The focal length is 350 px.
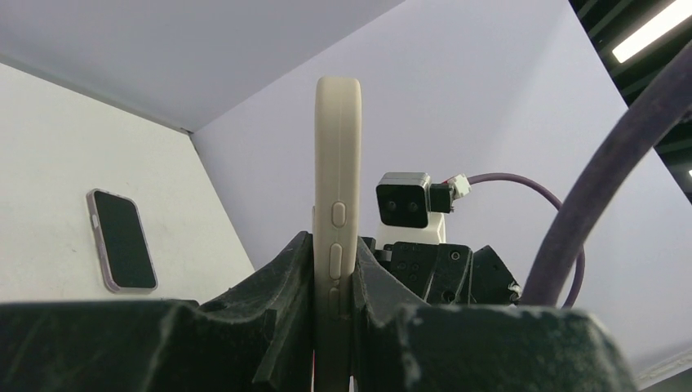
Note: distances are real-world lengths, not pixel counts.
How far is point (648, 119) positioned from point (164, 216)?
64.7cm

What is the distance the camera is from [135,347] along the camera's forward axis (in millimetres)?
32

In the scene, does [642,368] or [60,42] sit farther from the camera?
[642,368]

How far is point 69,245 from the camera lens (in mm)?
407

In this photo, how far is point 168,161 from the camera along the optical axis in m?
0.707

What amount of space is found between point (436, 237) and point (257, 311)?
234 millimetres

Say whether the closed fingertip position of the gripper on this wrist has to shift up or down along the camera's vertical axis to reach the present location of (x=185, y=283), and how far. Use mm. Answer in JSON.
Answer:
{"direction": "down", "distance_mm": 116}

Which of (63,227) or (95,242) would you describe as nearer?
(63,227)

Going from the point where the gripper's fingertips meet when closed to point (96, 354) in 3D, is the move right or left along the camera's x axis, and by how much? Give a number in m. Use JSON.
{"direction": "left", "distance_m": 0.017}

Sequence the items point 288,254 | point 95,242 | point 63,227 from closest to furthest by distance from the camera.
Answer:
point 288,254 → point 63,227 → point 95,242

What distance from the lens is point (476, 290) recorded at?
0.311 metres

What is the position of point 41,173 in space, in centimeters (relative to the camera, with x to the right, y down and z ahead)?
(-36.7, -3.3, 42.2)

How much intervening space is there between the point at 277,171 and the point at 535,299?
0.810 metres

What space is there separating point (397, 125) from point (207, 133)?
1.589 ft

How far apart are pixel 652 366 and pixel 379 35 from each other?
956 mm

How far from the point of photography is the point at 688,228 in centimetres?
75.7

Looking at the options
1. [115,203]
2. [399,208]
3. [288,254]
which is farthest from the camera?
[115,203]

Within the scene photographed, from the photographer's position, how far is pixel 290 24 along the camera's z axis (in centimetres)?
72.2

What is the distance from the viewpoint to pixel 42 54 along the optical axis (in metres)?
0.517

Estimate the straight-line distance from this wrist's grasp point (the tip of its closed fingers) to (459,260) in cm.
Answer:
13.2

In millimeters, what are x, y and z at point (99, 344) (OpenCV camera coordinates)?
(-22, 13, 32)

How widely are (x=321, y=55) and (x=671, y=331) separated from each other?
0.997 m

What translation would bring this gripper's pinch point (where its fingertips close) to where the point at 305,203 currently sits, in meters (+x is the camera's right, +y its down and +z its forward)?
(-0.087, -0.009, 0.699)

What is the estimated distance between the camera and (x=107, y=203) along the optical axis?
0.483 metres

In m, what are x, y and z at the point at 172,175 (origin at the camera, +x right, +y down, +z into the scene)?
(-0.338, -0.050, 0.693)

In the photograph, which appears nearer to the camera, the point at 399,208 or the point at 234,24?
the point at 399,208

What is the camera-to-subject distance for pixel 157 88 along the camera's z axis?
704 mm
